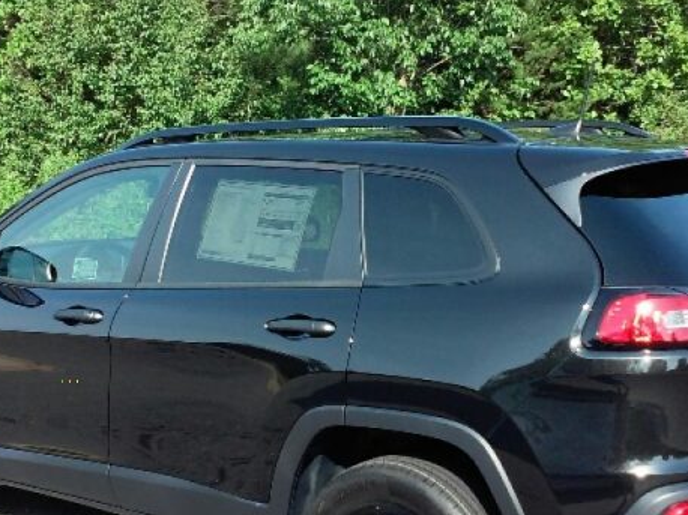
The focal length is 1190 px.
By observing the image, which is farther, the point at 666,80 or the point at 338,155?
the point at 666,80

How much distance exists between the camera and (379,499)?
3580mm

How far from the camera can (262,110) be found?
25.3 metres

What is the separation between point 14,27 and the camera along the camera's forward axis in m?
29.5

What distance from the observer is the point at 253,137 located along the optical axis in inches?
180

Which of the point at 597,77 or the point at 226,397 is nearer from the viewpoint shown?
the point at 226,397

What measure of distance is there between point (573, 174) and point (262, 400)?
1.25 meters

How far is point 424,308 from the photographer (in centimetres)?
358

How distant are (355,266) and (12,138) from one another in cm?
2016

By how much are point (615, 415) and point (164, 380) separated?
5.60 ft

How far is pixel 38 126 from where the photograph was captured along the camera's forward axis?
71.5 feet

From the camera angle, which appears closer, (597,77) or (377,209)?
(377,209)

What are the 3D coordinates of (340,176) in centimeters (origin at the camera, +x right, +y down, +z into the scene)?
(-1, -27, 401)

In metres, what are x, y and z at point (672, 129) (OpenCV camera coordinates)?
(6.07, -2.36, 21.99)

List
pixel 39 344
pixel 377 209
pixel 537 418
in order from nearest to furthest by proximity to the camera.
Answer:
pixel 537 418
pixel 377 209
pixel 39 344

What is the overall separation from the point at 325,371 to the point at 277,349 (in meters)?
0.22

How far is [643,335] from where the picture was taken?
319 cm

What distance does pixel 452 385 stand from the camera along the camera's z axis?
3.41 metres

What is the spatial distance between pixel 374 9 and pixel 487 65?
2806 millimetres

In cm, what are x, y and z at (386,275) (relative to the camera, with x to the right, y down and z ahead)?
(13, 6, 374)

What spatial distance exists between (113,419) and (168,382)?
0.37m

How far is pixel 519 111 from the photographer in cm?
2655

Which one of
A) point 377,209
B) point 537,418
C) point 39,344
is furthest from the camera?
point 39,344
